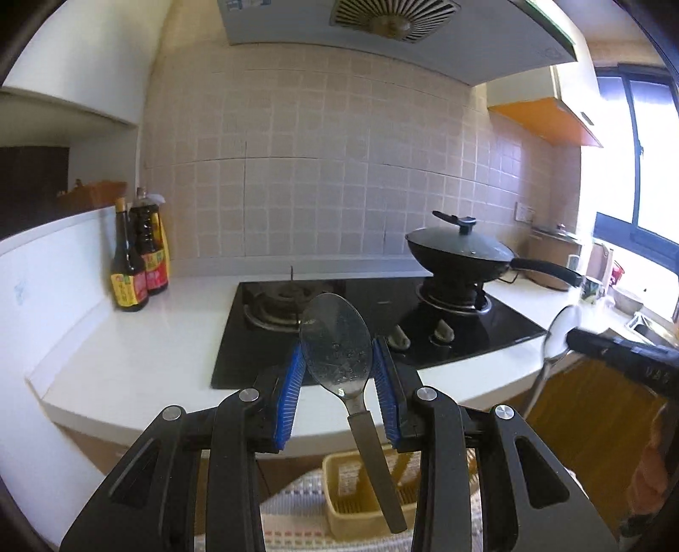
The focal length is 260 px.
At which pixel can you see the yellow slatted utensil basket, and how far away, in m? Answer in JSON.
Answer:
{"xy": [352, 505], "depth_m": 0.233}

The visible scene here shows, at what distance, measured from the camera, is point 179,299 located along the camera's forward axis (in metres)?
0.57

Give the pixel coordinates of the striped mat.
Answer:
[296,522]

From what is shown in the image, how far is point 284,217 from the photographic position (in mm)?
749

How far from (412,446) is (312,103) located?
2.690 ft

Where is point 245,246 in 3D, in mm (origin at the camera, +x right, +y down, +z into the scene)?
(-285, -108, 750)

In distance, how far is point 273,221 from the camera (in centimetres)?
74.5

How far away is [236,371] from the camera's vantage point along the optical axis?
1.164 ft

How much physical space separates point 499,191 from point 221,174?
1.03 m

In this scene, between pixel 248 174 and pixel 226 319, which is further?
pixel 248 174

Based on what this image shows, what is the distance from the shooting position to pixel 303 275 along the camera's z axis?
0.80m

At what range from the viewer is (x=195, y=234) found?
69.6 centimetres

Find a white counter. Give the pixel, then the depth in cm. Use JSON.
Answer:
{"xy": [169, 339], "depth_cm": 40.8}

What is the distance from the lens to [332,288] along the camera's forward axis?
573 millimetres

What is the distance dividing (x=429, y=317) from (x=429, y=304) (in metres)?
0.07

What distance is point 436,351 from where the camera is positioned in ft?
1.41

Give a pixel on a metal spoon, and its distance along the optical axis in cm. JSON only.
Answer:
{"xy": [337, 339], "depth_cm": 11.9}

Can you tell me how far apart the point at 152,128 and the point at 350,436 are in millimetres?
914

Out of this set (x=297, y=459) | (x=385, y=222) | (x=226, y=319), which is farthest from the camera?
(x=385, y=222)

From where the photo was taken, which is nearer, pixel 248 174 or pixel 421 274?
pixel 248 174

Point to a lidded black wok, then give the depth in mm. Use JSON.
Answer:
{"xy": [462, 254], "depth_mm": 502}

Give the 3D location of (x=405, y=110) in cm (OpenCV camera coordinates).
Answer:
(21.5, -55.9, 70.2)

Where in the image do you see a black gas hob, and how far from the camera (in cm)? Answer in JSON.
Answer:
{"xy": [382, 322], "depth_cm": 52.5}
